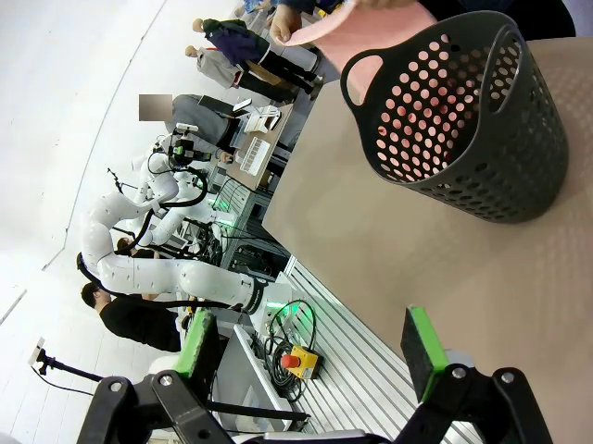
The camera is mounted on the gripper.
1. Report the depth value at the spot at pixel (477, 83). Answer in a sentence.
The spot at pixel (477, 83) lies at roughly 0.41m from the camera.
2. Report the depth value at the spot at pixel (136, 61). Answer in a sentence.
The spot at pixel (136, 61) lies at roughly 3.18m from the camera.
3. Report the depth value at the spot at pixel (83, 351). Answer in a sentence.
The spot at pixel (83, 351) lies at roughly 2.31m from the camera.
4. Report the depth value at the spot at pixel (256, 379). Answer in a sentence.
The spot at pixel (256, 379) lies at roughly 1.07m from the camera.
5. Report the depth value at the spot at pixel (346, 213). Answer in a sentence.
The spot at pixel (346, 213) lies at roughly 0.78m from the camera.
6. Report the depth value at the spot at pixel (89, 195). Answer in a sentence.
The spot at pixel (89, 195) lies at roughly 3.38m from the camera.
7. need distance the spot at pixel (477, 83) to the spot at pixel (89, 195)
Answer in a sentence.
The estimated distance from the spot at pixel (89, 195) to the spot at pixel (477, 83) is 4.02m.
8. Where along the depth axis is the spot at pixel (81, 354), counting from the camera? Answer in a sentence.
Looking through the camera, the spot at pixel (81, 354) is about 2.25m away.
